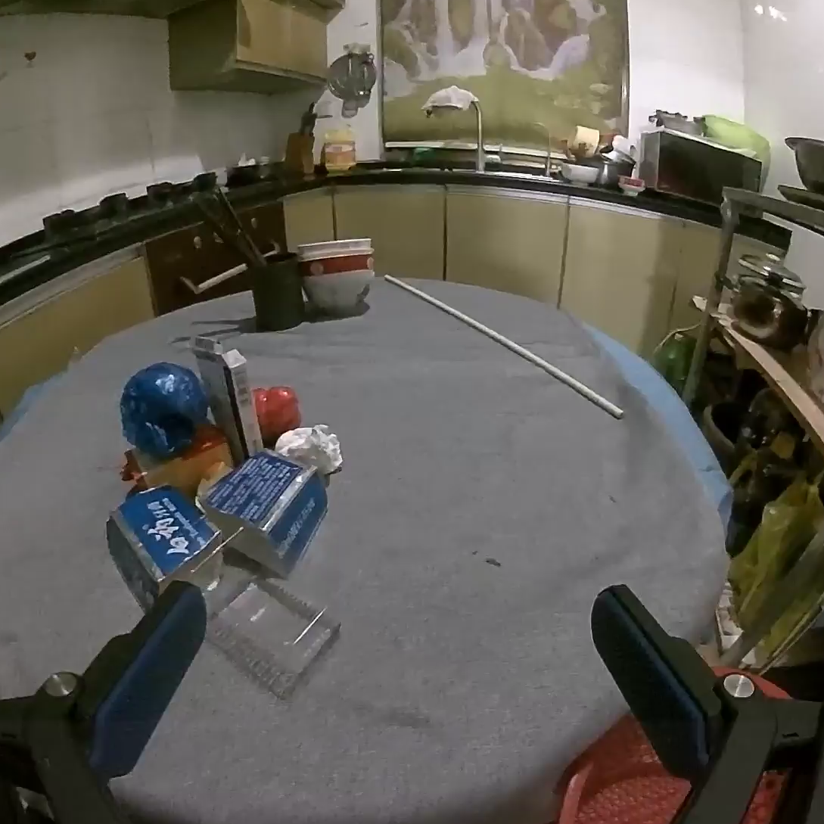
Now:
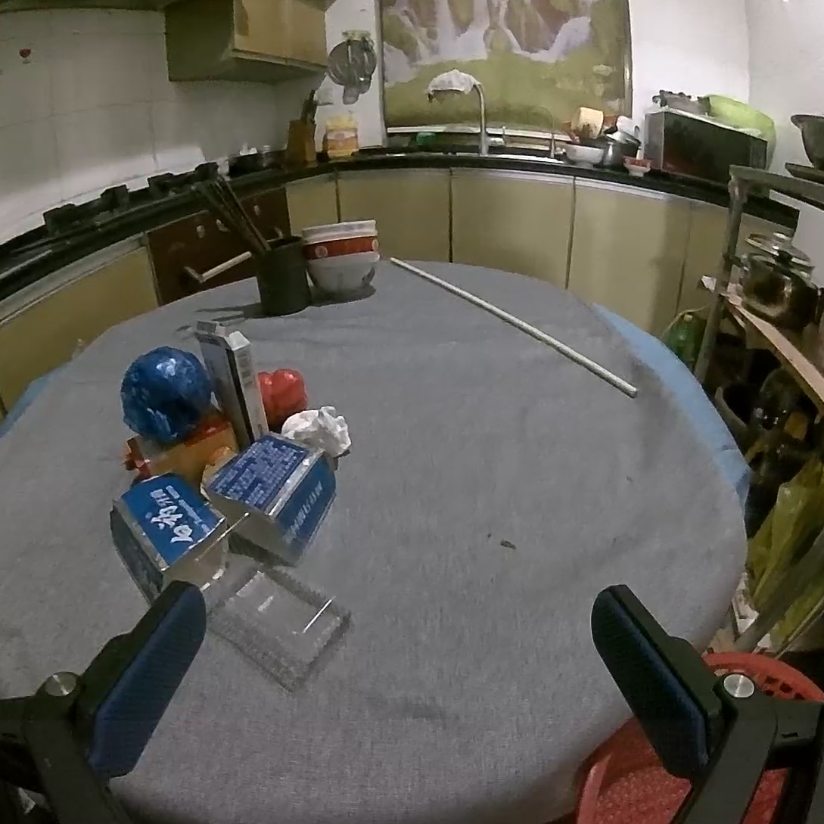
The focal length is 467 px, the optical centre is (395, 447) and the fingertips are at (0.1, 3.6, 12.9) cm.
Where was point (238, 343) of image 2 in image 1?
[235, 361]
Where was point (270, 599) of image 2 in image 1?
[262, 610]
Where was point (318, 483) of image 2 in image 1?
[311, 499]
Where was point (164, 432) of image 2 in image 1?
[161, 446]
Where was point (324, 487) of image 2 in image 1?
[316, 503]
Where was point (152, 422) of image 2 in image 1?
[150, 436]
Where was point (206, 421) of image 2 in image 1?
[203, 435]
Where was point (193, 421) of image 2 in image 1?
[189, 435]
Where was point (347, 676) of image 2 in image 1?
[335, 684]
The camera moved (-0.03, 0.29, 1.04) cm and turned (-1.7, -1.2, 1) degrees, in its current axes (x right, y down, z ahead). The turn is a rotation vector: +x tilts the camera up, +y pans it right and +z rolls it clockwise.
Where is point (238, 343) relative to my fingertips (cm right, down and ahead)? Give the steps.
Same point in image 1: (235, 361)
Lens distortion: small
Corrected for the turn = (235, 361) rotated by (1.7, 1.2, -1) degrees = (243, 350)
Shift in y = 350 − 343 = 7 px, too small to triangulate
Depth ≈ 31.9 cm
Right of the camera ≈ -11.4 cm
Down from the camera ≈ -7.6 cm
Offset = (right, down, depth) − fingertips = (-11.4, -7.6, 31.9) − (0.1, 3.6, 12.9) = (-11.5, -11.2, 19.0) cm
Between the fingers? no
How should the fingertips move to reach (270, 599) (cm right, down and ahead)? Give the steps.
Same point in image 1: (262, 610)
Lens distortion: small
Corrected for the turn = (262, 610) rotated by (1.7, 1.2, -1) degrees = (276, 596)
Shift in x = 276 − 270 = 6 px, too small to triangulate
Depth ≈ 26.8 cm
Right of the camera ≈ -7.7 cm
Down from the camera ≈ 9.3 cm
Offset = (right, down, depth) − fingertips = (-7.7, 9.3, 26.8) − (0.1, 3.6, 12.9) = (-7.8, 5.7, 13.9) cm
Between the fingers? no
